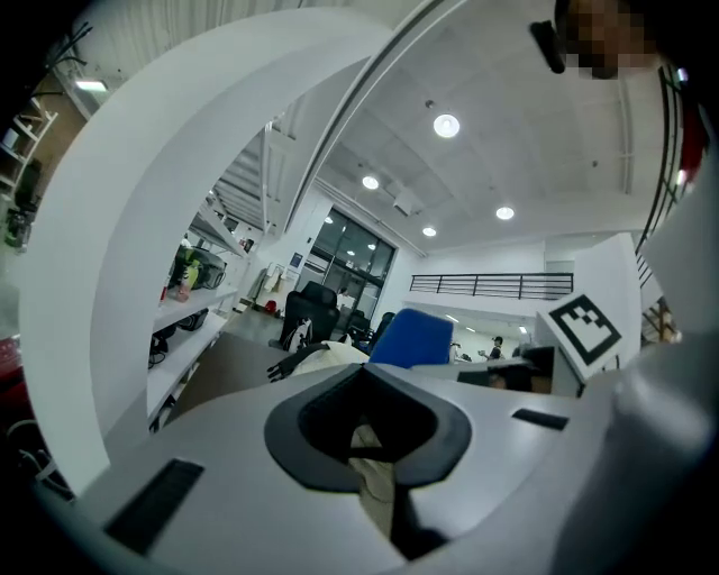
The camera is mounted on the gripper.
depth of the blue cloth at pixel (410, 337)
roughly 17.3 cm
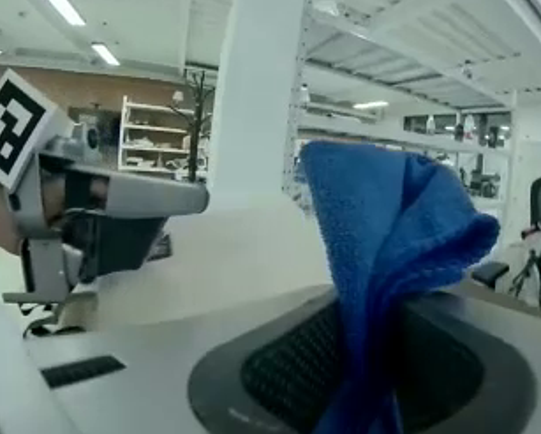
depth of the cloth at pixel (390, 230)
roughly 9.1 cm
